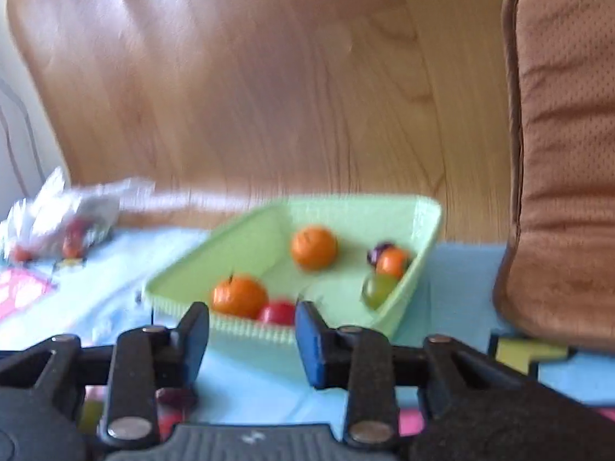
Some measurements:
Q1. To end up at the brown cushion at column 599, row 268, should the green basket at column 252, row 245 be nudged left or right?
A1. right

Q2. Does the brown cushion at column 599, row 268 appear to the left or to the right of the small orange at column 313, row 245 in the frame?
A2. right

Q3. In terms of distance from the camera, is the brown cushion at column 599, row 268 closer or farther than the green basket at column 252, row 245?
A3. closer

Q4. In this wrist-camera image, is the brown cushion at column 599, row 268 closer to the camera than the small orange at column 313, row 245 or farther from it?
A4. closer

